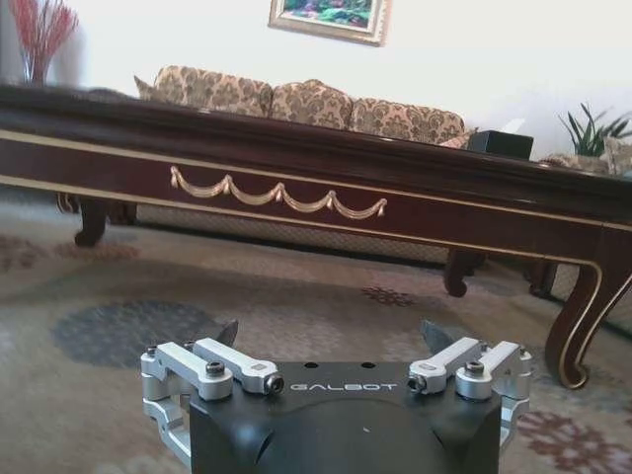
Input: How far does the camera sit from point [255, 202]?
Output: roughly 0.82 m
Input: which one closer to camera, point [263, 24] or point [575, 457]?
Output: point [575, 457]
Input: Determine whether point [395, 251] is located at a distance greater than 1 m from the camera.
Output: yes
Input: I'd like the distance from the camera to point [124, 84].
Output: roughly 2.67 m
Input: Tell me how far into the scene point [246, 33] sits, measured from the camera.
Output: roughly 2.66 m
